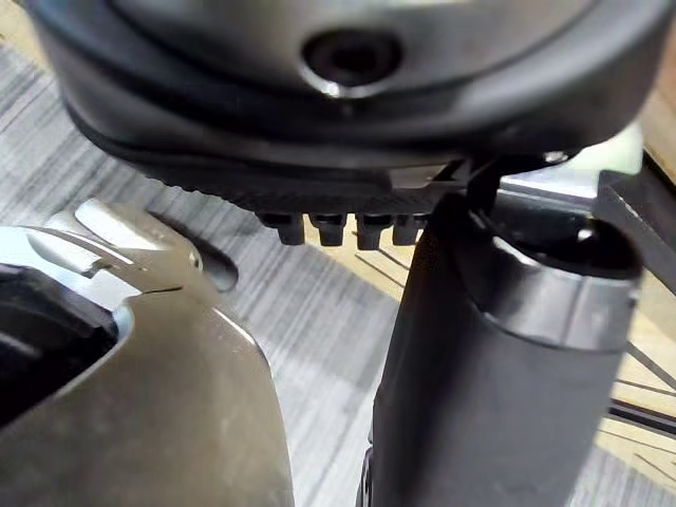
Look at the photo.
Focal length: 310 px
Length of the straight line joining pixel (216, 233) and pixel (54, 467) in inches? No need to be exact. Don't use digits. Answer: twenty inches
Depth of pixel (154, 489) from the viewer in inches? No need to be exact. Don't use digits. Answer: four inches
Which is the more distant of pixel (216, 233) and pixel (239, 476)? Answer: pixel (216, 233)
Distance, pixel (154, 489) to pixel (200, 187) in inches? No need to be exact. Don't use digits. Answer: four inches
Which is closer to the camera if you compare pixel (54, 467) and pixel (344, 269)? Answer: pixel (54, 467)
